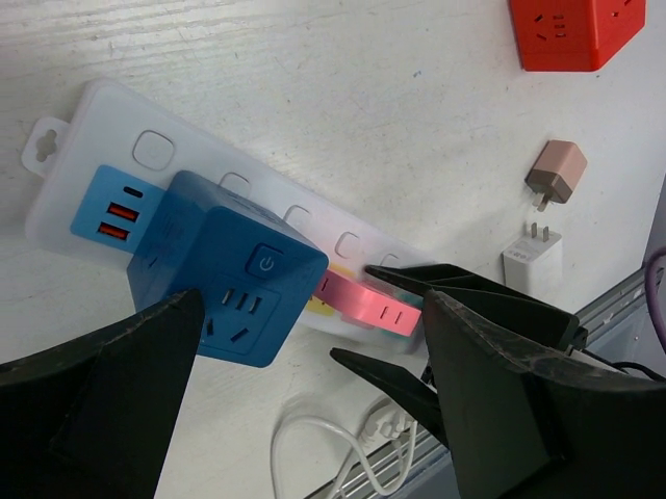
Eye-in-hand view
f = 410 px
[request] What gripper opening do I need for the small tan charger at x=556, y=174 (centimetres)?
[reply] 4.3cm
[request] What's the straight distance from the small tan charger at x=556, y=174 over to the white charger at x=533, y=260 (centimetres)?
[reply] 8.0cm
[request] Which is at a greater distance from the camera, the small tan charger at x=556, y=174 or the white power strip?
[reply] the small tan charger
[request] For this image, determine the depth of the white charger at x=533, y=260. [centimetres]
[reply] 37.9cm
